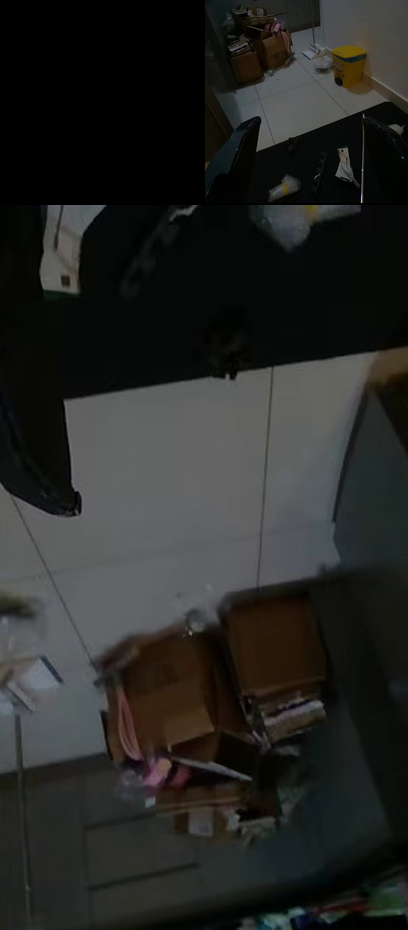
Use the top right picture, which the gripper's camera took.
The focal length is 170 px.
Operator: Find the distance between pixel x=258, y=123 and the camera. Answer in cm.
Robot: Measured from the camera, pixel x=258, y=123 is 11.4 centimeters away.
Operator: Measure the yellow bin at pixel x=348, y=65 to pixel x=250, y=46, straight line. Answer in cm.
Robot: The distance separating the yellow bin at pixel x=348, y=65 and pixel x=250, y=46 is roughly 88.8 centimeters.
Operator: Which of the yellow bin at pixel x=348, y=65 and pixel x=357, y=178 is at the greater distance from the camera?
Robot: Comparing how far the yellow bin at pixel x=348, y=65 and pixel x=357, y=178 are from the camera, the farther is the yellow bin at pixel x=348, y=65.
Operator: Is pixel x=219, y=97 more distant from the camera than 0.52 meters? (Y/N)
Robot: Y
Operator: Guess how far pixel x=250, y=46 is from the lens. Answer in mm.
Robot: Measured from the camera, pixel x=250, y=46 is 1507 millimeters away.
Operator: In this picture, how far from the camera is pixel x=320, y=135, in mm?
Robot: In this image, the depth of pixel x=320, y=135 is roughly 1042 millimeters.
